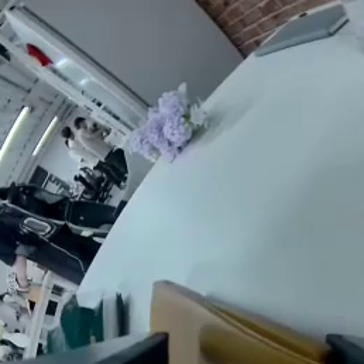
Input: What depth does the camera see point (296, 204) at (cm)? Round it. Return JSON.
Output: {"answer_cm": 14}
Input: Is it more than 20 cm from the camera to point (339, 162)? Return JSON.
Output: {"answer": false}
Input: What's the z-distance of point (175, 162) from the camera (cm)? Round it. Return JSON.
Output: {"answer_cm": 43}
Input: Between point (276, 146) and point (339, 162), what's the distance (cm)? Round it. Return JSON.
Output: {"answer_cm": 8}
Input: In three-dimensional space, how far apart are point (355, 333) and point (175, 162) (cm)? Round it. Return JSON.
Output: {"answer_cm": 39}
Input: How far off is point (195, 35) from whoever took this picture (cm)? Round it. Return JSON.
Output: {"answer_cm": 89}
